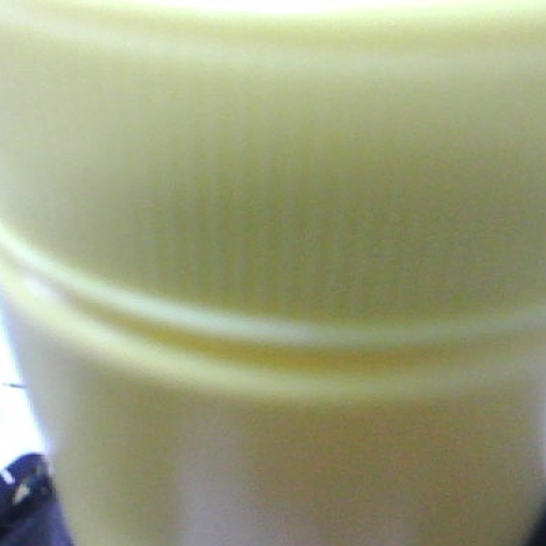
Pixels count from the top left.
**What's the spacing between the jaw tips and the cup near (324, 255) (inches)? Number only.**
2.0

